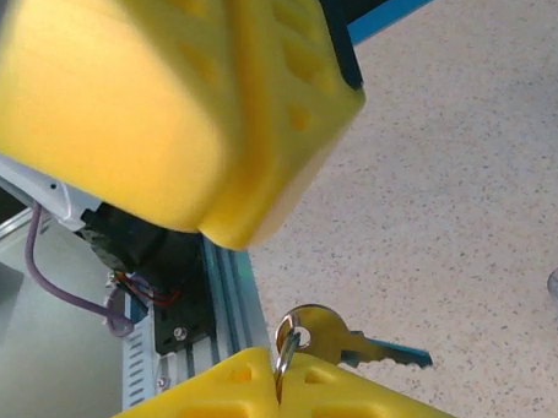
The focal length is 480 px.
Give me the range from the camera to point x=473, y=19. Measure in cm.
approx. 59.7 centimetres
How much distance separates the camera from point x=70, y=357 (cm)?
approx. 58.1 centimetres
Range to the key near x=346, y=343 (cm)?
approx. 10.4 centimetres
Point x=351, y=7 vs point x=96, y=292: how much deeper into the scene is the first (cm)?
approx. 10.3 centimetres
